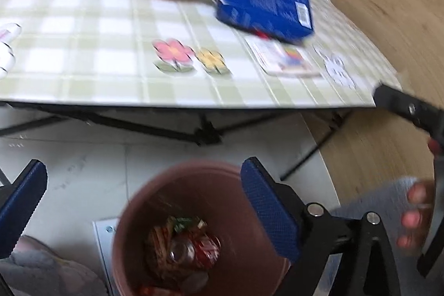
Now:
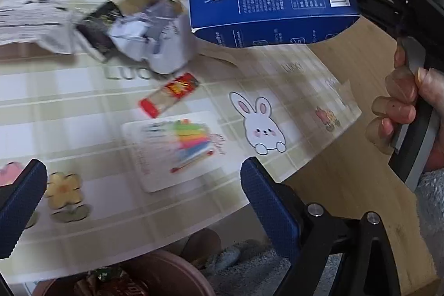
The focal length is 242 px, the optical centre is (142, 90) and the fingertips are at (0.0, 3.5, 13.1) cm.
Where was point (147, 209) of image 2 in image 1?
[267, 83]
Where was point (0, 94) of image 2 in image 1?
[157, 8]
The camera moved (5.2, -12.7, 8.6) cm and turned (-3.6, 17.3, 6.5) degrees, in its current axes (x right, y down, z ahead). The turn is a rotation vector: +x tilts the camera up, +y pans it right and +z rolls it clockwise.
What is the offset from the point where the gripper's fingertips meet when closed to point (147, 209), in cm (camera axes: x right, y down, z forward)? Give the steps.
Same point in image 1: (267, 83)
Lens distortion: too large to triangulate
Depth by eye ~ 17.1 cm
Right of the camera ~ 0.4 cm
Down from the camera ~ 9.2 cm
Offset = (right, down, depth) - fingertips = (0.4, 9.2, 17.1) - (0.0, 3.5, 13.1) = (0.4, 5.7, 4.0) cm
Is that point where the fingertips would close? no
